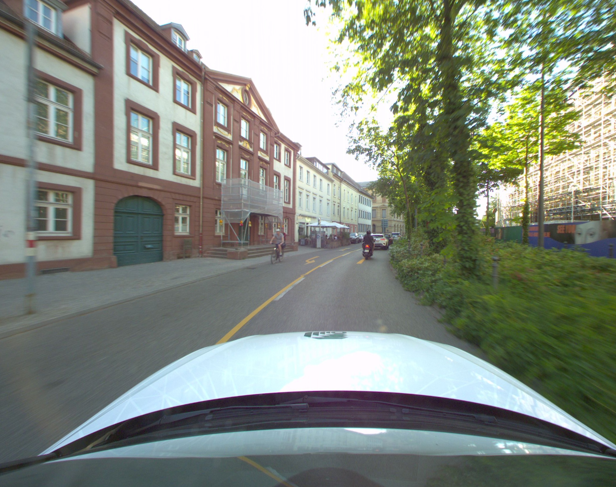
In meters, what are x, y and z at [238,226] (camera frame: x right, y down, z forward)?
(-5.00, -1.21, 19.05)

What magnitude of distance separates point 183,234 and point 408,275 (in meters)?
12.7

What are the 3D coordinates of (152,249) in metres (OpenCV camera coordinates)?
(-7.78, 0.30, 13.52)

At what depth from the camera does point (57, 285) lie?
8.10 m

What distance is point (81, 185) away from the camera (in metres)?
10.3

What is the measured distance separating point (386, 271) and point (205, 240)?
11.2 m

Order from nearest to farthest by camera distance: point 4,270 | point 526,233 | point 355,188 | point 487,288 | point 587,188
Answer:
1. point 487,288
2. point 4,270
3. point 526,233
4. point 587,188
5. point 355,188

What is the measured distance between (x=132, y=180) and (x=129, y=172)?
0.38 metres

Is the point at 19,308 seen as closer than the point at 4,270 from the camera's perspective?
Yes

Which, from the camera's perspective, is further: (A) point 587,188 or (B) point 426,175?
(A) point 587,188

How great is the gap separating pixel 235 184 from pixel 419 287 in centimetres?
1547

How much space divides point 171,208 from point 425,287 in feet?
43.1

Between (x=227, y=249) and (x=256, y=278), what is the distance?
8.16 m

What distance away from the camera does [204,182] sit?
16.0m

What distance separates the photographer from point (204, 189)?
1597cm

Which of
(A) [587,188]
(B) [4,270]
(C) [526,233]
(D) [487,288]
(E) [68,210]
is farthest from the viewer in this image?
(A) [587,188]

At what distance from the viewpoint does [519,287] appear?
450cm

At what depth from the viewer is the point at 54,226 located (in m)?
9.83

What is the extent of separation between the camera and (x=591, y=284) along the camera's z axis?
428cm

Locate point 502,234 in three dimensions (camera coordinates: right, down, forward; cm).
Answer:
(1455, -63, 1857)

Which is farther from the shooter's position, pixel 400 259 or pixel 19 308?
pixel 400 259

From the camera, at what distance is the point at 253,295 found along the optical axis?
6.78 meters

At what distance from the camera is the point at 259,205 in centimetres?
1827
